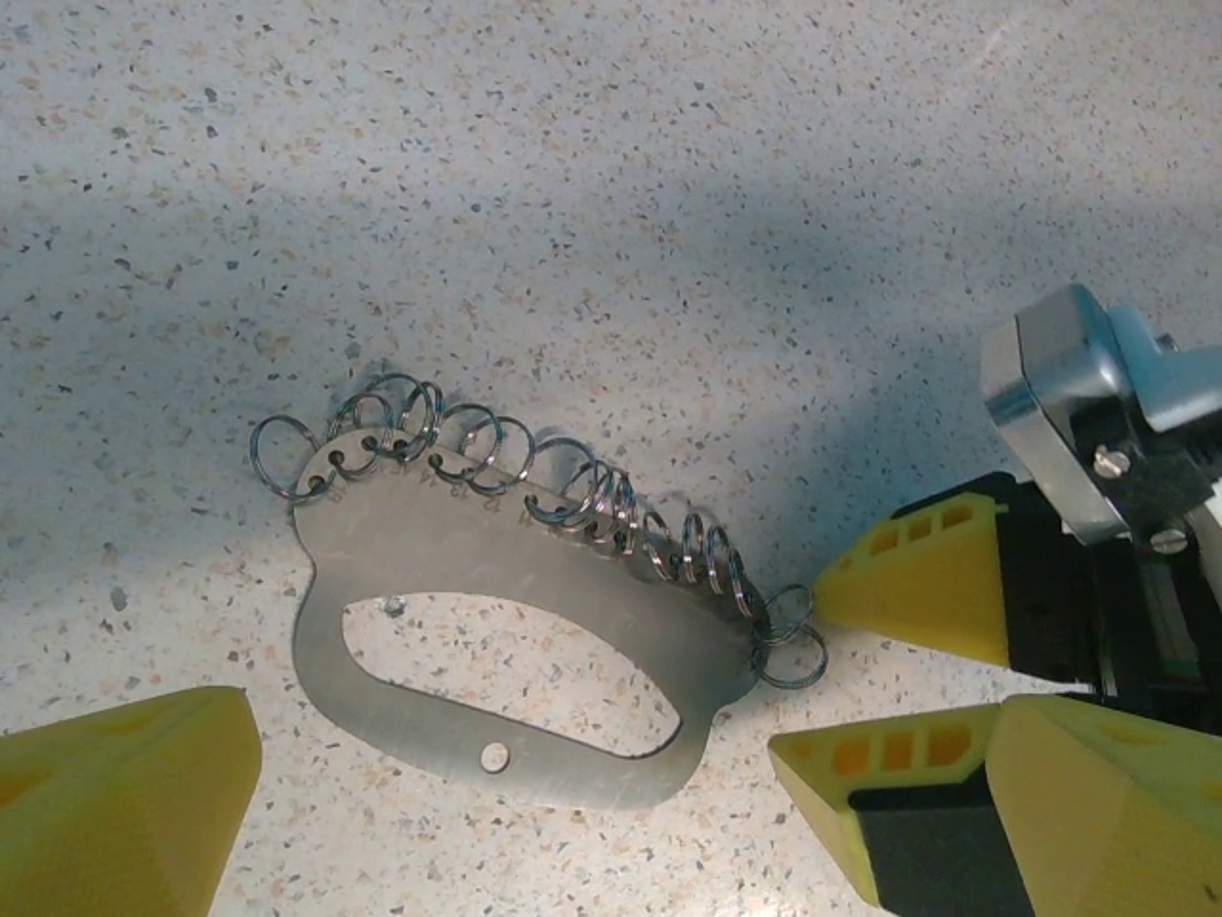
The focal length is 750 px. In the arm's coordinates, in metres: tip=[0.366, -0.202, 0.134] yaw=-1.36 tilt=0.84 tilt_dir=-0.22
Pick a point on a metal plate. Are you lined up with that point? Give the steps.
Metal plate: pixel (388, 533)
Going straight down, the gripper lands at: (435, 694)
Gap right in the image ≈ -0.016 m
Gap up in the image ≈ 0.042 m
Image right, in the arm's axes = (cos(yaw), sin(yaw)) = (cos(-1.36), sin(-1.36)) = (0.209, -0.978)
Image up, in the arm's axes = (-sin(yaw), cos(yaw)) = (0.978, 0.209)
Move = gap right · image right + gap up · image up = -0.016 · (0.209, -0.978) + 0.042 · (0.978, 0.209) = (0.038, 0.024) m
Target = tip + move = (0.366, -0.202) + (0.038, 0.024) = (0.404, -0.178) m
Length of the move = √(0.038² + 0.024²) = 0.045 m
Lined up (within 0.02 m)? 0.045 ≥ 0.02, so no
